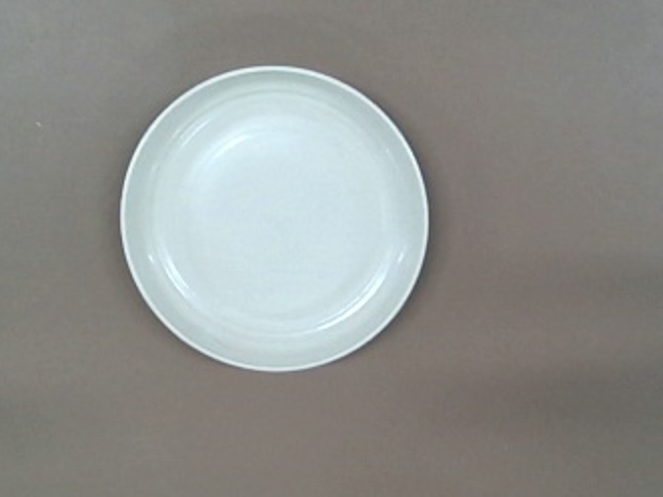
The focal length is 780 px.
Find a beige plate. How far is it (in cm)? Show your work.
Position in the image: (273, 217)
Opposite edges: (121, 219), (429, 219)
Size in the image = 429 - 121 = 308 px
True size ≈ 19.9 cm
Distance from the camera = focal length · true size / size in the image = 780 · 19.9 / 308 = 50.4 cm
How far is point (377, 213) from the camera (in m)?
0.519
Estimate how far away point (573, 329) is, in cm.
54.5
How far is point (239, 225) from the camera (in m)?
0.522
